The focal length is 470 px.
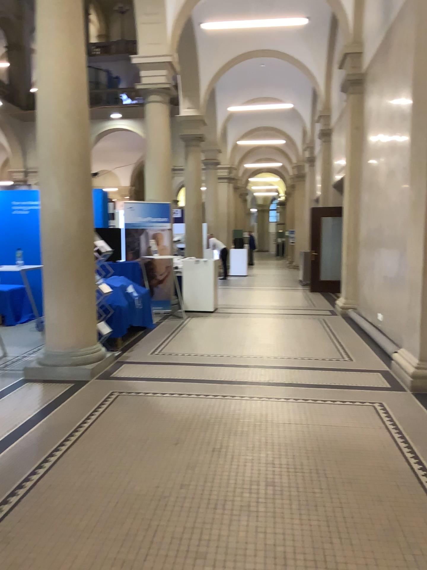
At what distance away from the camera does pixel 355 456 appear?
3.03m

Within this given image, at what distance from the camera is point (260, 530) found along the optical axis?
231 centimetres

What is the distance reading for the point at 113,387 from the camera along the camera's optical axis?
4.43 meters

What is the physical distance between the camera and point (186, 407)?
3918 millimetres

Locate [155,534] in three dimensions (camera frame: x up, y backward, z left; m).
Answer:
(-1.23, -2.27, 0.27)

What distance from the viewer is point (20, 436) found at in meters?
3.37

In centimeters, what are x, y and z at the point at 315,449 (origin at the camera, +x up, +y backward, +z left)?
(-113, -313, -68)

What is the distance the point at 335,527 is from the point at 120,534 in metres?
1.05

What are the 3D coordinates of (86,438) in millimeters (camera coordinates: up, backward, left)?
(-1124, -3324, 886)

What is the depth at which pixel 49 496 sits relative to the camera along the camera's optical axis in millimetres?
2596

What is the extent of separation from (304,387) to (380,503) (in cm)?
192

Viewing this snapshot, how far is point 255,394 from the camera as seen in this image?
424 cm

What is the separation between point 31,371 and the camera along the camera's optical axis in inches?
188

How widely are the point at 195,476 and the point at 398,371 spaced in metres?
2.77

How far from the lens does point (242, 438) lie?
3.31 m
